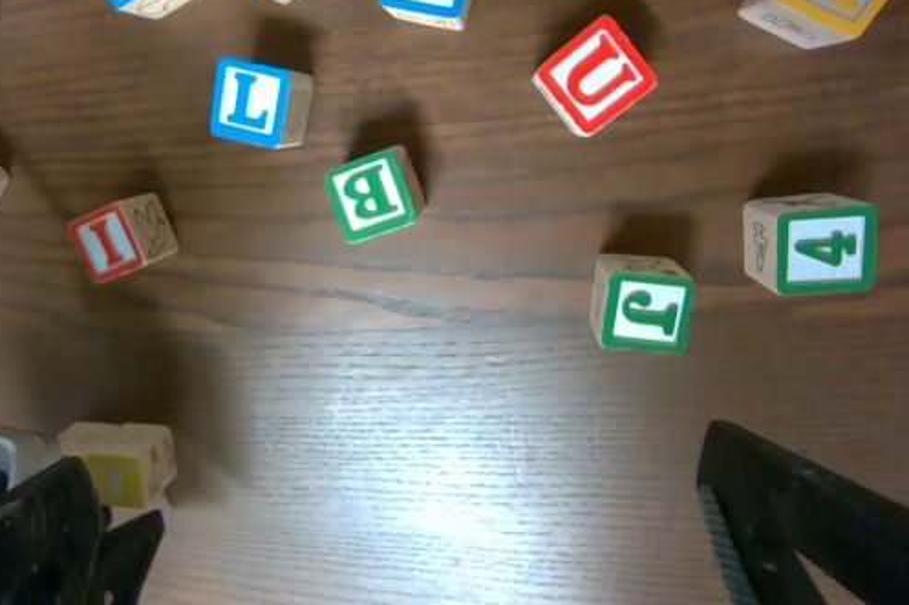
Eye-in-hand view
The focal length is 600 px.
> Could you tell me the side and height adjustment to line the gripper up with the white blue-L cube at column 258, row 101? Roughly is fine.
Left by 0.05 meters, then up by 0.04 meters
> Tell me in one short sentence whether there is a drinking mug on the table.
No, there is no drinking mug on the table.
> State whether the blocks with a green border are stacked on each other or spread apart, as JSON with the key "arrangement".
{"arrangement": "spread apart"}
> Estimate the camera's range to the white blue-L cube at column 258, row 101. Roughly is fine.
0.23 meters
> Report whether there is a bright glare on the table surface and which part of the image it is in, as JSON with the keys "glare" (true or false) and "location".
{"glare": true, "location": "bottom center"}
